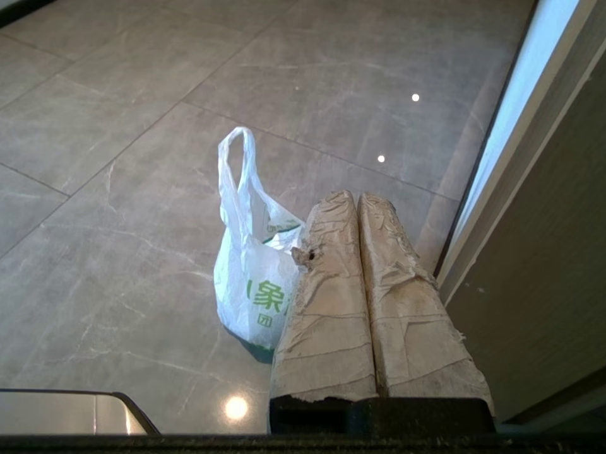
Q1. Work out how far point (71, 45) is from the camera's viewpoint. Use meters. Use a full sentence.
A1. The depth of point (71, 45) is 1.363 m.

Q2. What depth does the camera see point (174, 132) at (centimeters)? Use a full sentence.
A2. In this image, the depth of point (174, 132) is roughly 111.1 cm.

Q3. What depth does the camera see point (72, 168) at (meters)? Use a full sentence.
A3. The distance between the lens and point (72, 168) is 1.026 m.

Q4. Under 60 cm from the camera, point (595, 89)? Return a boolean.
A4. true

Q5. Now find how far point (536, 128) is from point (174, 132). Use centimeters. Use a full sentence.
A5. Going straight from point (174, 132) to point (536, 128) covers 98.1 cm.

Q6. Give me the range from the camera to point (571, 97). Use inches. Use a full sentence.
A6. The distance from the camera to point (571, 97) is 10.1 in.

